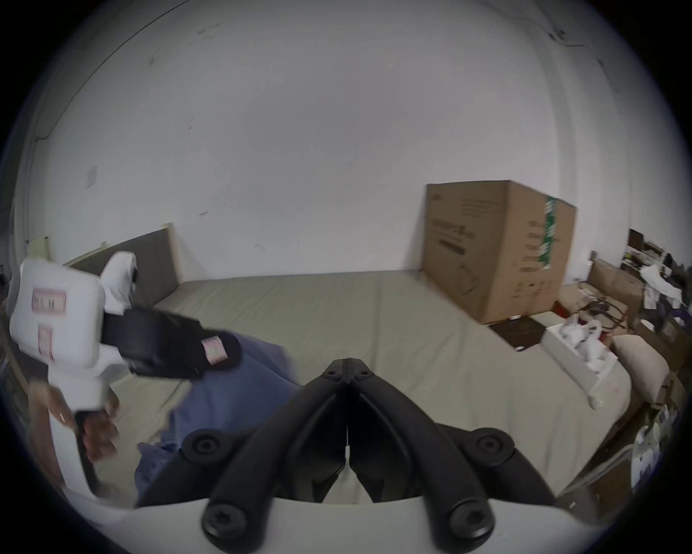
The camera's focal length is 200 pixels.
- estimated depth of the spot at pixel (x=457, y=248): 30.4in.
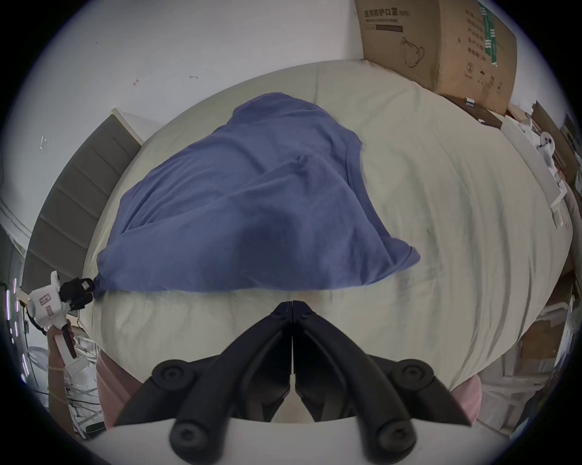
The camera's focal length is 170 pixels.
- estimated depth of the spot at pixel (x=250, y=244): 7.2in.
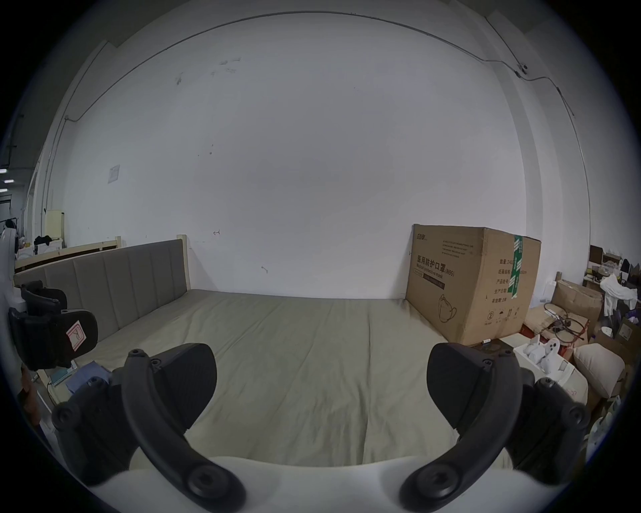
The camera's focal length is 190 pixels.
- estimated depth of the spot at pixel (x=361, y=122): 38.4in.
